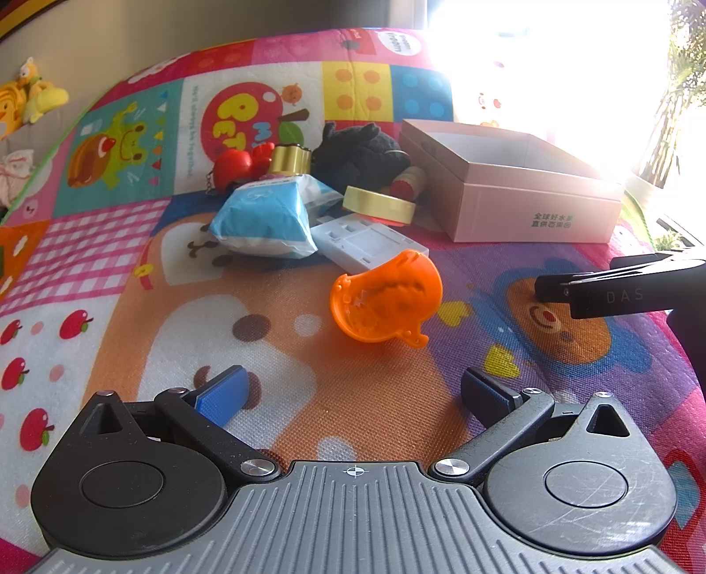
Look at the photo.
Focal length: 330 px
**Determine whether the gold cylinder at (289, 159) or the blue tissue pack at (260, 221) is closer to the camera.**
From the camera's viewpoint, the closer of the gold cylinder at (289, 159) and the blue tissue pack at (260, 221) is the blue tissue pack.

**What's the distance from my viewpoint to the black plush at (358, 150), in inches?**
The range from the camera to the black plush at (358, 150) is 10.6in.

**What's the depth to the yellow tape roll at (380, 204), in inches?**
The distance from the camera to the yellow tape roll at (380, 204) is 9.4in.

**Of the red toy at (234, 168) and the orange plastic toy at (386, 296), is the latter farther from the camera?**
No

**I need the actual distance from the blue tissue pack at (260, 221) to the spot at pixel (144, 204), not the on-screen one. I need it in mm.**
As the crow flies, the blue tissue pack at (260, 221) to the spot at pixel (144, 204) is 244mm.

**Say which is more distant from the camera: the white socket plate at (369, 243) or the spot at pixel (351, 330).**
Of the pair the white socket plate at (369, 243) and the spot at pixel (351, 330), the one farther out is the white socket plate at (369, 243).

